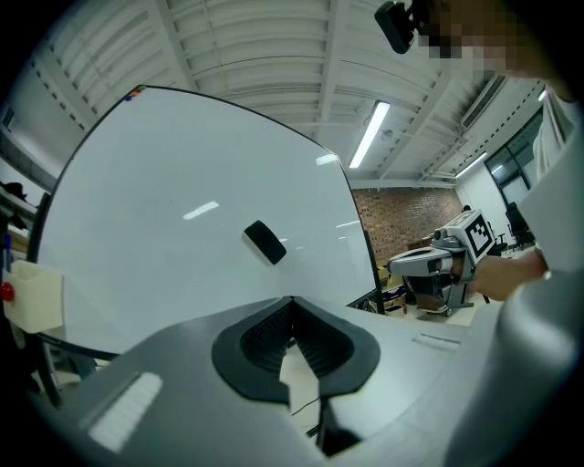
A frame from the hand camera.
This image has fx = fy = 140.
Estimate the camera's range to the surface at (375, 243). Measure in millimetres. The depth is 2701 mm.
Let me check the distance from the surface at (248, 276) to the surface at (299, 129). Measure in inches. That's roughly 101.8 in.
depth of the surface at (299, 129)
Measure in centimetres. Estimated at 205.3 cm.
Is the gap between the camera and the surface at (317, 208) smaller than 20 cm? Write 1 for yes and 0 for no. 0
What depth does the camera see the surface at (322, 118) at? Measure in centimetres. About 187.4 cm from the camera.
